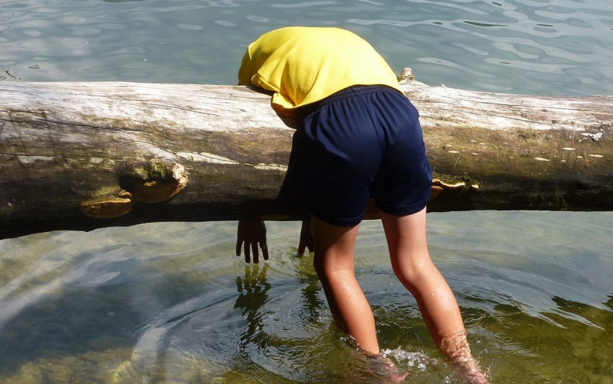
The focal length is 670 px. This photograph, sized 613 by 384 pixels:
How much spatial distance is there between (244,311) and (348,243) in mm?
1331

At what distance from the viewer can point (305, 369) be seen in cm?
354

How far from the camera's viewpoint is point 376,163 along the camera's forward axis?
2.86m

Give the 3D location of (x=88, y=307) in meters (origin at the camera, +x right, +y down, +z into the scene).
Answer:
(-1.37, 0.72, 4.21)

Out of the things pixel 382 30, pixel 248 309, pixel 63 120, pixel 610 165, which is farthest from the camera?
pixel 382 30

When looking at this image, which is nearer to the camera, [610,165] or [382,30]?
[610,165]

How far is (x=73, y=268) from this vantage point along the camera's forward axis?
460 cm

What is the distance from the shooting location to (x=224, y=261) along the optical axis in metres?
4.77

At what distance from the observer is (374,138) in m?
2.82

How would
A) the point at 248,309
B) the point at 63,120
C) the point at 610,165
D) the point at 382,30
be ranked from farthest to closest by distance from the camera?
the point at 382,30 > the point at 248,309 > the point at 610,165 > the point at 63,120

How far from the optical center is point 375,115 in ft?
9.43

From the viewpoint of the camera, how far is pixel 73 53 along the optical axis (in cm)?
846

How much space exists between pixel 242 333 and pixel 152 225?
155cm

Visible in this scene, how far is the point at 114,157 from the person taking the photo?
2.95 metres

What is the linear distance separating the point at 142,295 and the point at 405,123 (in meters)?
2.28

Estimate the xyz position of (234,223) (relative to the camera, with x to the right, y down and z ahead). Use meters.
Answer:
(-0.56, 0.25, 5.30)

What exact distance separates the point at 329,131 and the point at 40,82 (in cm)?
143

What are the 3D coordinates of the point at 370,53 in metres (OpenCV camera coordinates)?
(0.30, -0.65, 3.14)

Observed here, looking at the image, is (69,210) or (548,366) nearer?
(69,210)

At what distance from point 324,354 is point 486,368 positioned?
84cm

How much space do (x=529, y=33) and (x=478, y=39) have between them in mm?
802

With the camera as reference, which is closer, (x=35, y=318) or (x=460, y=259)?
(x=35, y=318)

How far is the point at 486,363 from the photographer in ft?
11.6
